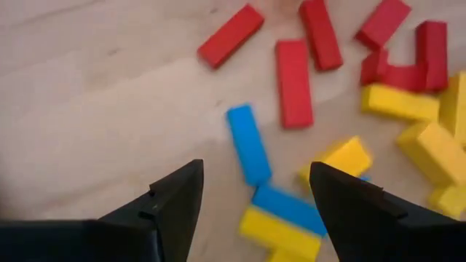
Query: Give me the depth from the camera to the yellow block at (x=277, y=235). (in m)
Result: 0.218 meters
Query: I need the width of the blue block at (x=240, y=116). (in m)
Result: 0.026 meters
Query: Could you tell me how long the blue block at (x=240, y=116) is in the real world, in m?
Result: 0.076 meters
